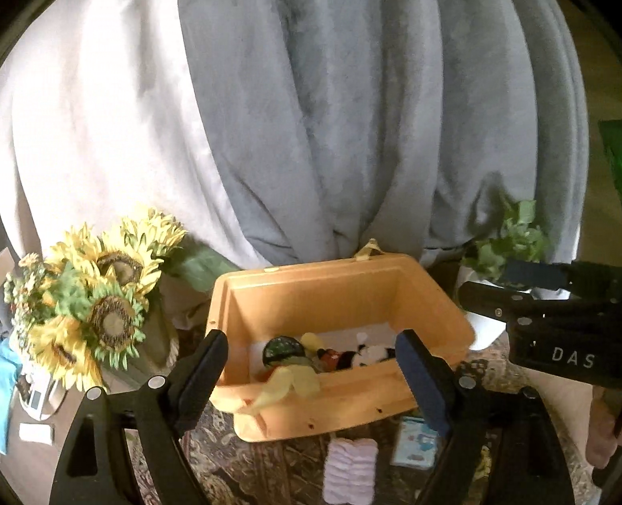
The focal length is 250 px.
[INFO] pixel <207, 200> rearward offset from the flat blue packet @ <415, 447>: 13.3 centimetres.
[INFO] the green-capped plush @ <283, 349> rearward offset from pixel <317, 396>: 12.5 centimetres.
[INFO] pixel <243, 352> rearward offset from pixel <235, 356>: 4.6 centimetres.
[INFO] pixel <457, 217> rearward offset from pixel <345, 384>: 21.6 centimetres.
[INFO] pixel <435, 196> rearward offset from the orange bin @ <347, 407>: 16.3 centimetres.
